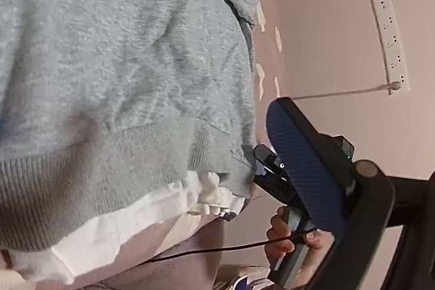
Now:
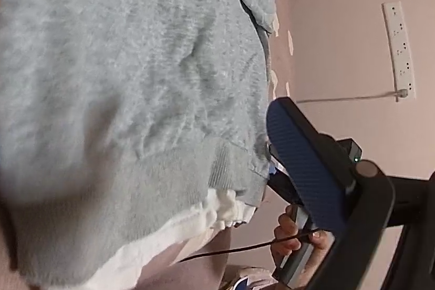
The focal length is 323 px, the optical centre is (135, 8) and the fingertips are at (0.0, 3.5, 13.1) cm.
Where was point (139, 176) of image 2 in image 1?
[110, 150]
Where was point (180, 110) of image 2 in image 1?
[153, 87]
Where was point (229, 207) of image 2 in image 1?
[211, 190]
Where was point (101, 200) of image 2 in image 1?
[67, 168]
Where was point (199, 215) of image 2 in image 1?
[179, 195]
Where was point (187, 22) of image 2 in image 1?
[159, 5]
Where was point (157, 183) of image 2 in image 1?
[130, 158]
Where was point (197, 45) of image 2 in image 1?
[170, 26]
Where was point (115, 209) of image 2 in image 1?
[83, 179]
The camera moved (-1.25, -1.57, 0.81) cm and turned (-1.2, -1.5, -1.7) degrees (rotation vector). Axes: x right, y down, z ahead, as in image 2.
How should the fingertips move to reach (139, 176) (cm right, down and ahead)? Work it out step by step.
Same point in image 1: (110, 150)
Lens distortion: too large to triangulate
Depth by eye ≈ 14.3 cm
Right of the camera ≈ 0.2 cm
Down from the camera ≈ 8.2 cm
From the fingertips = (right, down, depth) - fingertips = (0.2, 8.2, 14.3) - (0.0, 3.5, 13.1) = (0.2, 4.7, 1.2) cm
Would closing now pinch that exact spot? no
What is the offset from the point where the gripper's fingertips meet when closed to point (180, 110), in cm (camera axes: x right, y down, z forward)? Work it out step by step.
Same point in image 1: (153, 87)
Lens distortion: too large to triangulate
Depth by eye ≈ 18.5 cm
Right of the camera ≈ 2.7 cm
Down from the camera ≈ 6.1 cm
From the fingertips = (right, down, depth) - fingertips = (2.7, 6.1, 18.5) - (0.0, 3.5, 13.1) = (2.7, 2.6, 5.4) cm
Would closing now pinch that exact spot? no
